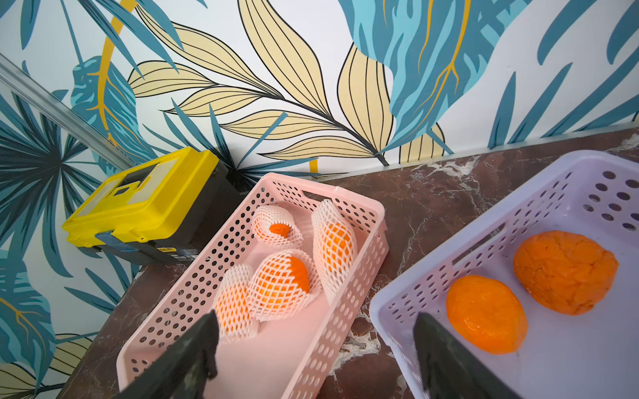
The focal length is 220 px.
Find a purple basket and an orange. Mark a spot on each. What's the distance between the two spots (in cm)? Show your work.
Purple basket: at (575, 358), depth ≈ 19.3 cm
Orange: at (487, 316), depth ≈ 20.1 cm
Difference in the image plane ≈ 7.7 cm
Depth difference = 20.1 − 19.3 = 0.8 cm
Distance = √(difference in the image plane² + depth difference²) = √(7.7² + 0.8²) = 7.7 cm
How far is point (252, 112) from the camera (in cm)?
43.1
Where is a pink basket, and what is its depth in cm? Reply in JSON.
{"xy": [278, 364], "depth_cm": 29.2}
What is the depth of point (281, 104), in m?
0.406
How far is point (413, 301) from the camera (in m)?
0.230
